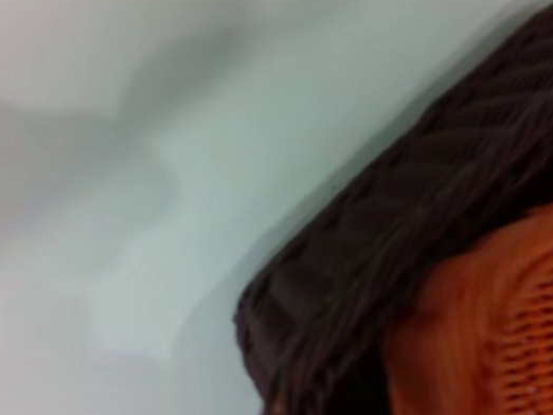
Give me the range from the camera to the surface at column 116, row 92.
A) 23 centimeters
B) 38 centimeters
C) 103 centimeters
D) 63 centimeters
A
Give me the range from the camera to the surface at column 147, row 79.
A) 74 centimeters
B) 41 centimeters
C) 13 centimeters
D) 23 centimeters
D
Give me the range from the camera to the surface at column 42, row 199.
A) 23 centimeters
B) 16 centimeters
A
Give me the range from the camera to the surface at column 233, row 273.
A) 28 centimeters
B) 15 centimeters
A
Give me the range from the camera to the surface at column 482, row 79.
A) 29 centimeters
B) 14 centimeters
A
